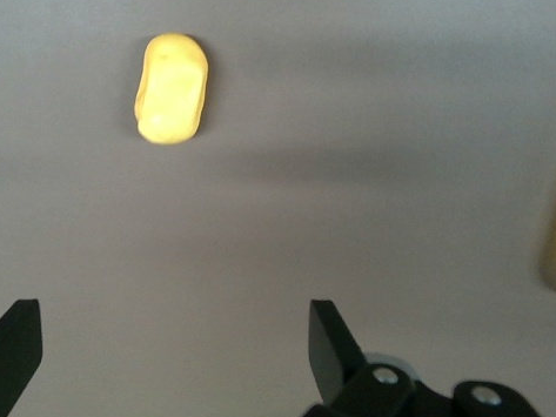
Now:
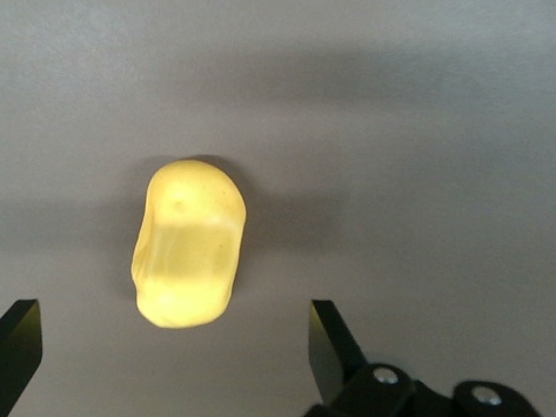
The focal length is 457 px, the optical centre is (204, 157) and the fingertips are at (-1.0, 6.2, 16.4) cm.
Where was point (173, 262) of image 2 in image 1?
[161, 93]
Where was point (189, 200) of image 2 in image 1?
[172, 53]
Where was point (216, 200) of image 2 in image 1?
[190, 54]
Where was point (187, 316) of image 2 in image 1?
[170, 130]
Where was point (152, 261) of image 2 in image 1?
[147, 94]
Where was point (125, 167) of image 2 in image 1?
[130, 43]
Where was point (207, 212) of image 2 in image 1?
[183, 60]
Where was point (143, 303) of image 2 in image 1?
[142, 124]
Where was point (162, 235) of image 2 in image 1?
[154, 76]
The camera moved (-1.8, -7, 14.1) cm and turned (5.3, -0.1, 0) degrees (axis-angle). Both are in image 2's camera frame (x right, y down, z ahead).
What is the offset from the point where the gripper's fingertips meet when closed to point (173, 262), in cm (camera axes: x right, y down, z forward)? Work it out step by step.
In image 1: (161, 93)
Lens distortion: small
With the camera's turn undone = (161, 93) rotated by (-5.3, 0.1, 0) degrees = (162, 136)
Disparity in y = 136 − 262 = -126 px
Pixels from centre = 136 − 157 = -21 px
Depth = (focal length × move down − pixels from centre × move ahead) ÷ disparity = (457 × (-7) − (-21) × 14.1) ÷ (-126) = (-3199 − (-296.1)) ÷ (-126) = -2902.9 ÷ (-126) = 23.0 cm
Right of the camera = (x − centre x) × depth ÷ focal length = (173 − 204) × 23.0 ÷ 457 = -1.6 cm
Down from the camera = (y − centre y) × depth ÷ focal length = (262 − 157) × 23.0 ÷ 457 = 5.3 cm
Offset = (right, down, depth) − fingertips = (-1.6, 5.3, 23.0) − (-1.0, 6.2, 16.4) = (-0.6, -0.9, 6.6) cm
If I closed now, would that point be between the fingertips? no
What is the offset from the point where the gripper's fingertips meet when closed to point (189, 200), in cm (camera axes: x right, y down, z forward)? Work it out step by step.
In image 1: (172, 53)
Lens distortion: small
With the camera's turn undone = (172, 53) rotated by (-5.3, 0.1, 0) degrees = (173, 97)
Disparity in y = 97 − 200 = -103 px
Pixels from centre = 97 − 157 = -60 px
Depth = (focal length × move down − pixels from centre × move ahead) ÷ disparity = (457 × (-7) − (-60) × 14.1) ÷ (-103) = (-3199 − (-846)) ÷ (-103) = -2353 ÷ (-103) = 22.8 cm
Right of the camera = (x − centre x) × depth ÷ focal length = (189 − 204) × 22.8 ÷ 457 = -0.7 cm
Down from the camera = (y − centre y) × depth ÷ focal length = (200 − 157) × 22.8 ÷ 457 = 2.1 cm
Offset = (right, down, depth) − fingertips = (-0.7, 2.1, 22.8) − (-1.0, 6.2, 16.4) = (0.3, -4.1, 6.4) cm
If I closed now, would that point be between the fingertips? no
